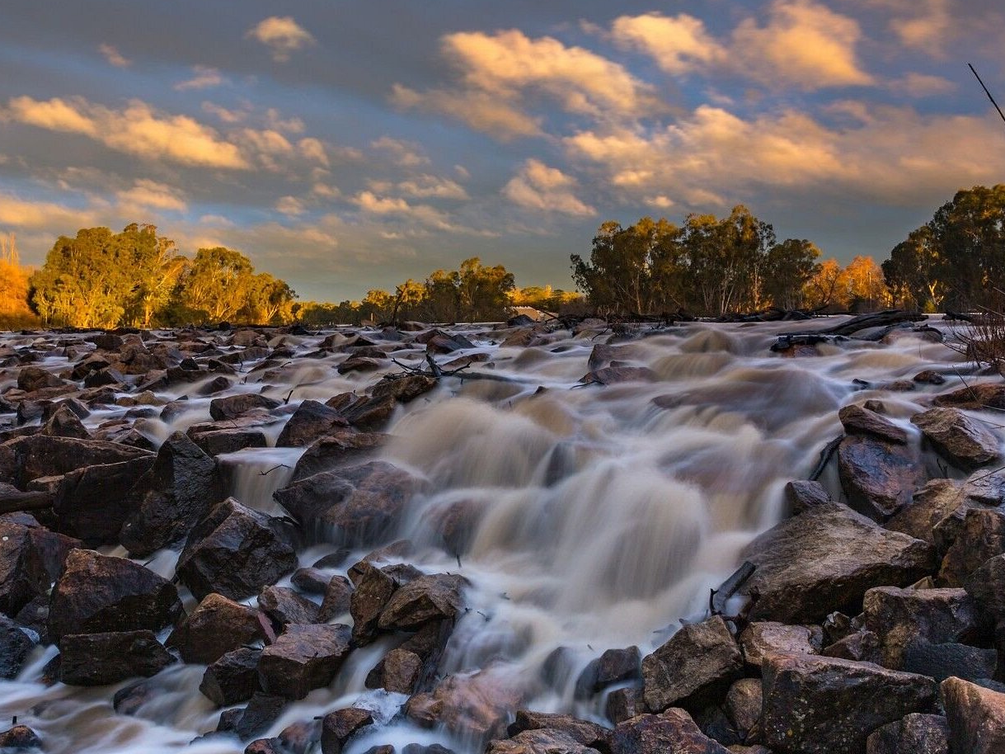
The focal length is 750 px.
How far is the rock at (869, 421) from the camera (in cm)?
405.5
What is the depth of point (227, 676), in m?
3.215
